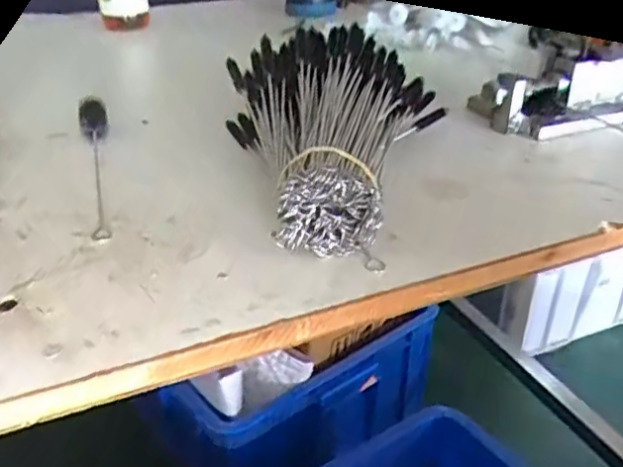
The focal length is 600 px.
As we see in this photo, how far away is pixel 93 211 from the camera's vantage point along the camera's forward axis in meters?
0.330

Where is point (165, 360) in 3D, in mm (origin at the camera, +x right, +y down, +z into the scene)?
(-57, 50, 236)

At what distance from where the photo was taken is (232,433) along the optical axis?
774 millimetres

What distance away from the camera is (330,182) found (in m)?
0.266

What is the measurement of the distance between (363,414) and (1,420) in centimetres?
75.9

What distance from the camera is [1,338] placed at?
0.242 m

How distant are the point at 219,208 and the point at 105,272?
0.086 meters

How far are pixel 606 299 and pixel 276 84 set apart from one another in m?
0.950

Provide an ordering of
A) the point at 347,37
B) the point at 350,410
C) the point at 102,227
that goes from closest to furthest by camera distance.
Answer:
1. the point at 102,227
2. the point at 347,37
3. the point at 350,410

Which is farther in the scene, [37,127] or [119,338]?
[37,127]

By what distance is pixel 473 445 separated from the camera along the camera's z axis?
0.716 metres

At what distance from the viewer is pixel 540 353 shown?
3.931 feet

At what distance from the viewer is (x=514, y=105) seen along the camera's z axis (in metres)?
0.422

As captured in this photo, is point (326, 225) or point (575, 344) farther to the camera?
point (575, 344)

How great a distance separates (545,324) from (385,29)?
0.745m

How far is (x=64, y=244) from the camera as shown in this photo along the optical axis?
306 mm

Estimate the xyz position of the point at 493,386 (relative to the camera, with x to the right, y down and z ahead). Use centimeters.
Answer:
(30.9, 26.0, 102.2)

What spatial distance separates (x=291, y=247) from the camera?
0.944ft

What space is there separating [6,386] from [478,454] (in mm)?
612

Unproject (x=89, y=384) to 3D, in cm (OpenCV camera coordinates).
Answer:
(-8.4, 5.7, 22.7)

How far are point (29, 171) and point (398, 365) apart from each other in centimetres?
62.2

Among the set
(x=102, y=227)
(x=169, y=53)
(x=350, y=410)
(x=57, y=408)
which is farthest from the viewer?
(x=350, y=410)
